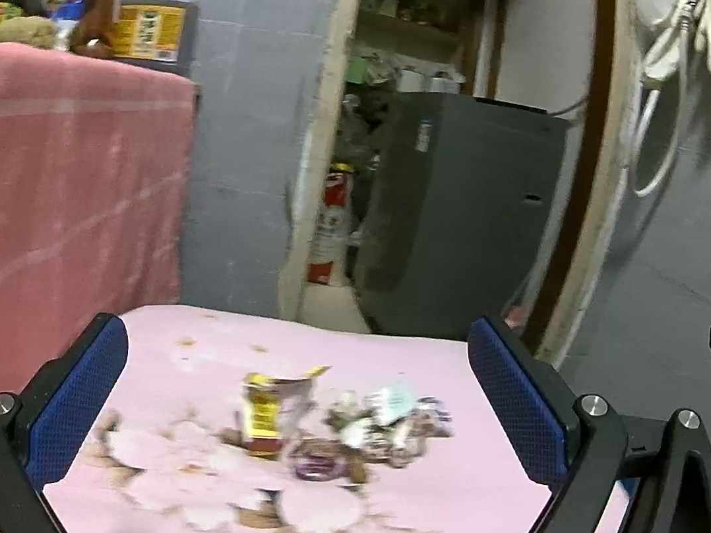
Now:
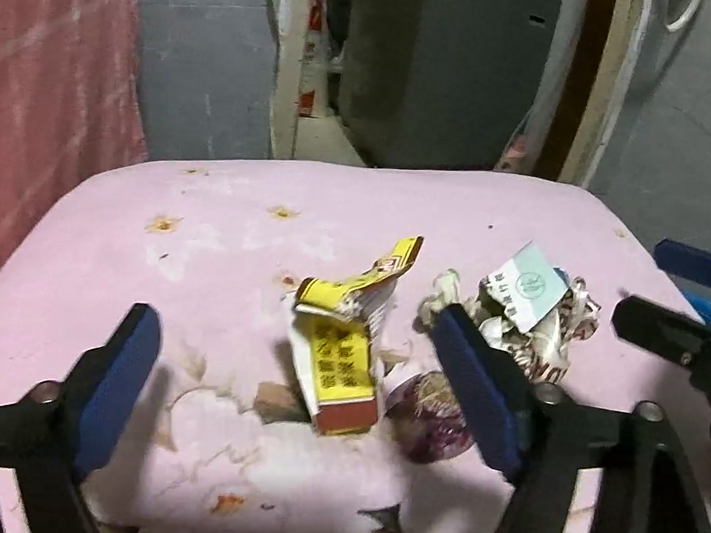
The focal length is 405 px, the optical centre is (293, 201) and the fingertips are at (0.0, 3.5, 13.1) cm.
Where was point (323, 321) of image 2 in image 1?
[256, 393]
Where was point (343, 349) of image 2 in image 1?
[263, 408]
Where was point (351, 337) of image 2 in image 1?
[268, 403]
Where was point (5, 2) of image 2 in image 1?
[108, 186]
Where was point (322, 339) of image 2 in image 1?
[255, 404]
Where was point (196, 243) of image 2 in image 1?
[203, 356]
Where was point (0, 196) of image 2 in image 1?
[85, 302]
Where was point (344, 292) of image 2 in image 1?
[269, 378]
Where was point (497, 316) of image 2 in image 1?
[369, 417]
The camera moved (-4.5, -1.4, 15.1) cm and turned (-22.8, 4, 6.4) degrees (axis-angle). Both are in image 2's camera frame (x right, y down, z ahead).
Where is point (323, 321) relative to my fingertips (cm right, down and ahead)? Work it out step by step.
Match in image 1: (256, 393)
Lens distortion: too large to triangulate
Depth by eye: about 13.4 cm
Right of the camera = (x - centre x) * depth / focal length = (323 - 293) * 13.4 / 405 = 1.0 cm
Down from the camera = (y - centre y) * depth / focal length = (321 - 201) * 13.4 / 405 = 4.0 cm
From the fingertips = (right, down, depth) - fingertips = (1.0, 4.0, 13.4) - (0.0, 3.5, 13.1) = (1.0, 0.5, 0.3) cm
Would closing now pinch that exact spot? yes
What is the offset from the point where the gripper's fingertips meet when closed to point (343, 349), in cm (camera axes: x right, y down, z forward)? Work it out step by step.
Match in image 1: (263, 408)
Lens distortion: too large to triangulate
Depth by eye: about 13.1 cm
Right of the camera: about 1.7 cm
Down from the camera: about 5.0 cm
From the fingertips = (right, down, depth) - fingertips = (1.7, 5.0, 13.1) - (0.0, 3.5, 13.1) = (1.7, 1.5, 0.0) cm
Would closing now pinch that exact spot? maybe
